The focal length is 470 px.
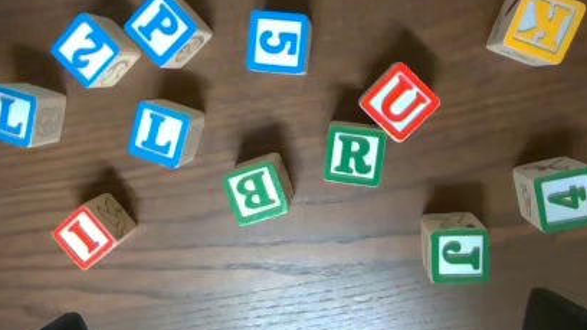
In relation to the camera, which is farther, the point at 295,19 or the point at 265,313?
the point at 265,313

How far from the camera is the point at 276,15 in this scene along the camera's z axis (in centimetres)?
23.6

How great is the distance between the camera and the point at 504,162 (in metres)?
0.267

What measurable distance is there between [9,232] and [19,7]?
0.145 metres

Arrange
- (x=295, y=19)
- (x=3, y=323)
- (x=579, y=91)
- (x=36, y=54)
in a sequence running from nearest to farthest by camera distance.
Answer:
(x=295, y=19) < (x=579, y=91) < (x=36, y=54) < (x=3, y=323)

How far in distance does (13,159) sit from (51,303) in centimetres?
10.1

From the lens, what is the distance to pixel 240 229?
291 mm

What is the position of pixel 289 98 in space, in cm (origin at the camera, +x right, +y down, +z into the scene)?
(-0.2, -3.9, 27.4)

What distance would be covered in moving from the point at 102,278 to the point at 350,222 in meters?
0.168

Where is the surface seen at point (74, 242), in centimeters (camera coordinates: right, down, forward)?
(-12.9, 4.6, 27.2)

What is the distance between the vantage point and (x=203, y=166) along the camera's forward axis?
0.940ft

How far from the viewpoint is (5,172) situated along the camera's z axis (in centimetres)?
30.1

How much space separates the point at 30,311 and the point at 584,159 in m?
0.366

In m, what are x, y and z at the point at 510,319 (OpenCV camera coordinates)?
(0.132, 0.094, 0.284)

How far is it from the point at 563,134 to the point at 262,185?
0.171 metres

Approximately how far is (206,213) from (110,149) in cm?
7.3

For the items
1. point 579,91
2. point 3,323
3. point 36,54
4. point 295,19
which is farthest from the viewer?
point 3,323

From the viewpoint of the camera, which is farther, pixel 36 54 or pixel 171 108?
pixel 36 54

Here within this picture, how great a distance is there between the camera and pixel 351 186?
0.916 feet

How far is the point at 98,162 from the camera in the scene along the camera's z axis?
0.293 m

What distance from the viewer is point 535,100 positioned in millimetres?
260

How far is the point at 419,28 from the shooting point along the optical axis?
26.0 cm

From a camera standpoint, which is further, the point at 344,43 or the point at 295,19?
the point at 344,43
